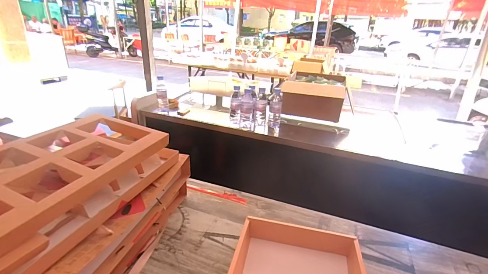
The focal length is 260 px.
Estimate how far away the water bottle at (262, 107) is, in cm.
125.1
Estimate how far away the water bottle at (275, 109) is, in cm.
123.2
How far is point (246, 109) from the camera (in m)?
1.207
